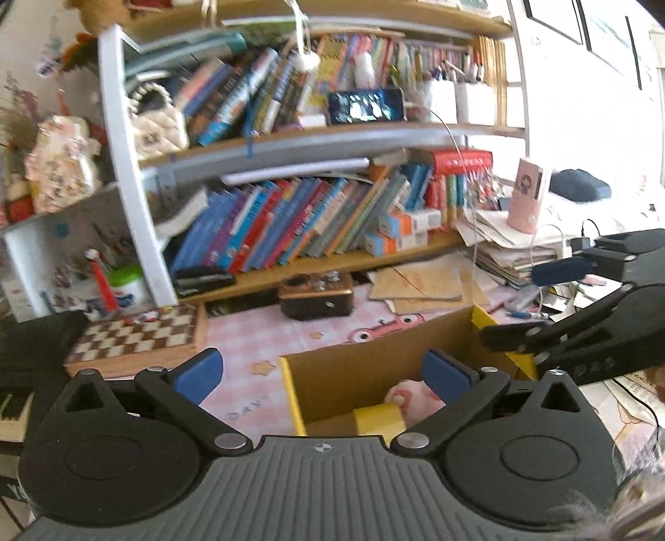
Can you tell me which is farther away, the spot at pixel x=304, y=110 or the spot at pixel x=474, y=142?
Answer:
spot at pixel x=474, y=142
What's the camera-distance offset of the spot at pixel x=568, y=391 beyond the spot at pixel x=537, y=487? [inches] Leave out the unit.
Answer:
1.1
I need the depth offset of the spot at pixel x=437, y=217 relative to the spot at pixel x=71, y=189, please. [inches] Leave out the unit.
Answer:
10.7
How far is the spot at pixel x=364, y=143 from where the picture was taken? [inches] Leave out the unit.
Answer:
27.9
